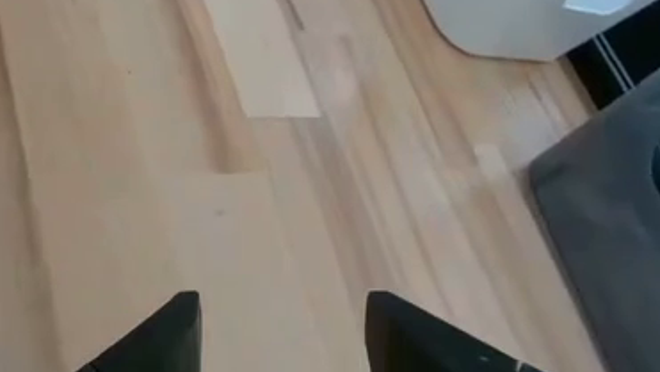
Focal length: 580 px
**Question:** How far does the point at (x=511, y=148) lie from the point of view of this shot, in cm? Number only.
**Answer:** 35.1

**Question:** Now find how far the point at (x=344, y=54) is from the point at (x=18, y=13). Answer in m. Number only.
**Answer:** 0.158

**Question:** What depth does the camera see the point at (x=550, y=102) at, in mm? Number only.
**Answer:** 403

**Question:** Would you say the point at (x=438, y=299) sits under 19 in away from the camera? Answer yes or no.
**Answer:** Yes.

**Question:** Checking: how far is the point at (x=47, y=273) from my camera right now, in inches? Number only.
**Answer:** 6.6

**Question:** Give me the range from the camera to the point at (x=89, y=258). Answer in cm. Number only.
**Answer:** 17.7

